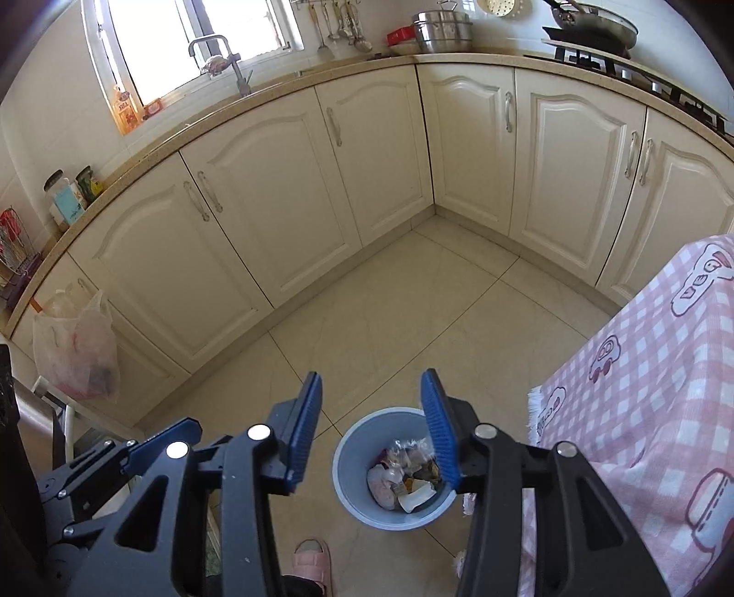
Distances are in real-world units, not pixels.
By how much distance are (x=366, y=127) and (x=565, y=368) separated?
0.917 m

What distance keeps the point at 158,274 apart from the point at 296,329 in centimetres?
56.0

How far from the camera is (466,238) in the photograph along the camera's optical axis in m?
1.193

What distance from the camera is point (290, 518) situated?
628 millimetres

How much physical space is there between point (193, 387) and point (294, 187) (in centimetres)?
87.6

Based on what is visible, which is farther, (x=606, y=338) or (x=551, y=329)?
(x=551, y=329)

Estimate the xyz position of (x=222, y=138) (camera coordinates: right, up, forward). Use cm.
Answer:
(-39.6, 45.4, 58.5)

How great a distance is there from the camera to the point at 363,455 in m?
0.593

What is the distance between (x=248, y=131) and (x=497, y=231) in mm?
1001

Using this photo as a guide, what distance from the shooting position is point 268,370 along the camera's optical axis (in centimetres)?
97.0

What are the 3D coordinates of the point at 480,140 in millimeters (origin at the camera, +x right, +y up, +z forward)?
(397, 602, 835)

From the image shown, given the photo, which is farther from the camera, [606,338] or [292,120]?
[292,120]

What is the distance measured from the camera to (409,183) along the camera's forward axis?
1118 mm

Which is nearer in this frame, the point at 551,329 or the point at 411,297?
the point at 551,329

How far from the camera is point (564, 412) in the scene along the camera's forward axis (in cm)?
27.2

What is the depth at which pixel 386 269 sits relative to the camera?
3.831ft

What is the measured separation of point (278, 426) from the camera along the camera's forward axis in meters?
0.083

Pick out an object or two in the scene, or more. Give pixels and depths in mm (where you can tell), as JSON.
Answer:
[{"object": "tiled floor", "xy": [413, 322], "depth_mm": 979}, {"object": "blue trash bin", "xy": [351, 478], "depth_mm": 531}, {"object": "pink slipper", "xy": [312, 558]}, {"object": "pink checked tablecloth", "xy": [642, 368]}]
